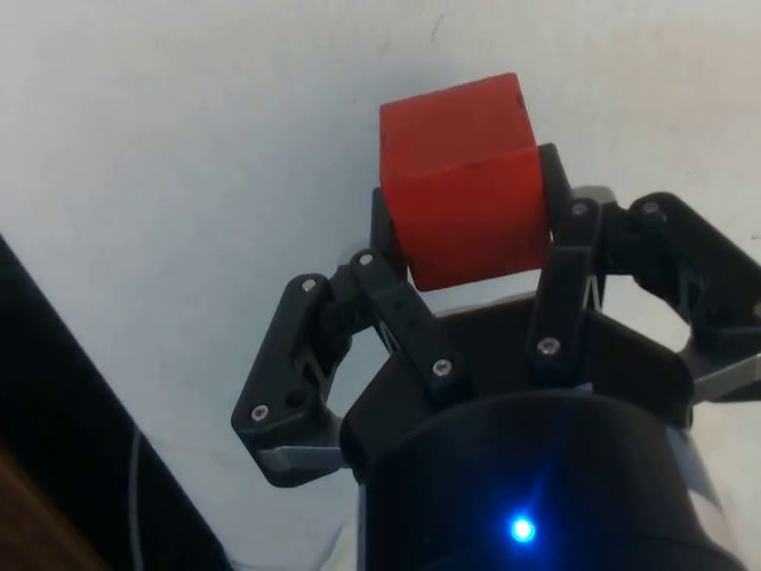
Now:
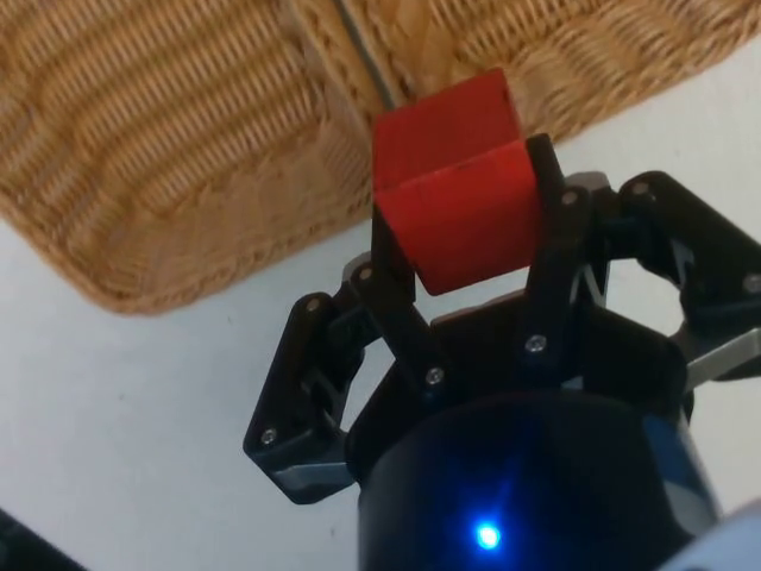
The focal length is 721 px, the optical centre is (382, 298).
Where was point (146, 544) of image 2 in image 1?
[113, 241]
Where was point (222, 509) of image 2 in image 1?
[235, 215]
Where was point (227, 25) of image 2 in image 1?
out of view
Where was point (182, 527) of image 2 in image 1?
[170, 228]
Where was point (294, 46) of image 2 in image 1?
out of view
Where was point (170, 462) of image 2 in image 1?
[188, 106]
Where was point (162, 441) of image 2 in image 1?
[187, 64]
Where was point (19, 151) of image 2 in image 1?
out of view
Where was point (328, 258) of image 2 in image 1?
out of view
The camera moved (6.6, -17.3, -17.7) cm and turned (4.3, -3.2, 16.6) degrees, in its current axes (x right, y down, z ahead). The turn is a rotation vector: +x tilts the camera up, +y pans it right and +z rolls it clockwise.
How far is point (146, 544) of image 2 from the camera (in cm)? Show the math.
Match in image 1: (113, 241)
Lens distortion: small
Without the rotation = (113, 241) rotated by (-4.3, 3.2, -16.6) degrees = (160, 367)
Parallax in y = 367 - 544 = -177 px
Pixels from centre = 367 - 298 = 69 px
Depth = (focal length * move down - pixels from centre * move ahead) / parallax = (721 * (-17.3) - 69 * (-17.7)) / (-177) = (-12473.3 - (-1221.3)) / (-177) = -11252 / (-177) = 63.6 cm
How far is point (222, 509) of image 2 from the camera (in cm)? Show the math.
Match in image 1: (235, 215)
Lens distortion: small
Without the rotation = (235, 215) rotated by (-4.3, 3.2, -16.6) degrees = (267, 308)
Parallax in y = 308 - 509 = -201 px
Pixels from centre = 308 - 298 = 10 px
Depth = (focal length * move down - pixels from centre * move ahead) / parallax = (721 * (-17.3) - 10 * (-17.7)) / (-201) = (-12473.3 - (-177)) / (-201) = -12296.3 / (-201) = 61.2 cm
